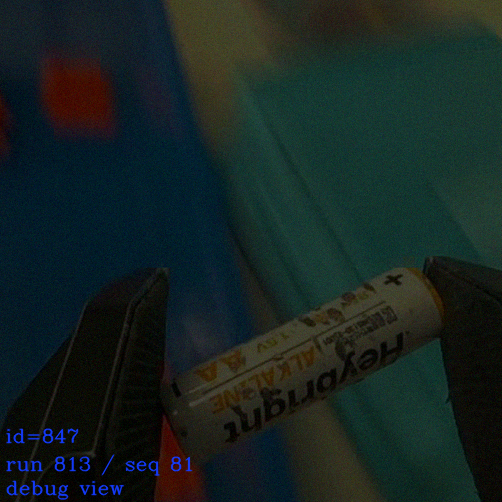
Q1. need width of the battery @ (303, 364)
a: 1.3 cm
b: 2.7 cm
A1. a

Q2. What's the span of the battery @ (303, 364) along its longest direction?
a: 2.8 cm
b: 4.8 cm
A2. b

